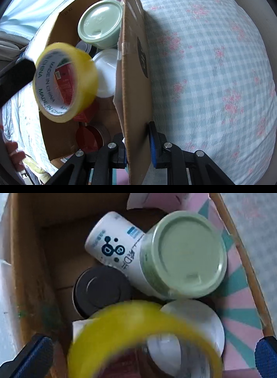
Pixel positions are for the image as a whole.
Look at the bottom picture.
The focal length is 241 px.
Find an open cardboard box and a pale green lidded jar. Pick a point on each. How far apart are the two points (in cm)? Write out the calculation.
Open cardboard box: at (27, 248), depth ≈ 17.3 cm
Pale green lidded jar: at (186, 256), depth ≈ 18.6 cm
Difference across the image ≈ 12.7 cm
Depth difference = 18.6 - 17.3 = 1.3 cm
Total distance = sqrt(difference across the image^2 + depth difference^2) = sqrt(12.7^2 + 1.3^2) = 12.8 cm
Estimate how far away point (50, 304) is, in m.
0.206
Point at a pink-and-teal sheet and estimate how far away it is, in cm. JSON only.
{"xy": [241, 283], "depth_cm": 18.8}
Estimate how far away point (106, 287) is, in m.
0.210
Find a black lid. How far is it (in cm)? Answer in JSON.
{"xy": [102, 289], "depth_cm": 20.8}
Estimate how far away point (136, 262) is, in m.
0.214
